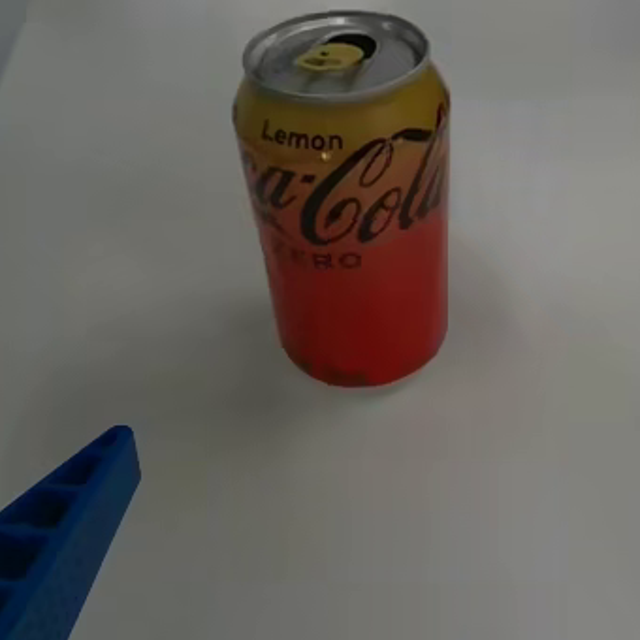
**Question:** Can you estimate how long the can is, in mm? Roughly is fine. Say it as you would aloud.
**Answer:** One hundred twenty-seven millimetres

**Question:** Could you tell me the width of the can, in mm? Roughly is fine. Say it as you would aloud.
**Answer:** Sixty-one millimetres

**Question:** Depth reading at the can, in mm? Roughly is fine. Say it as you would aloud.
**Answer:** Two hundred seven millimetres

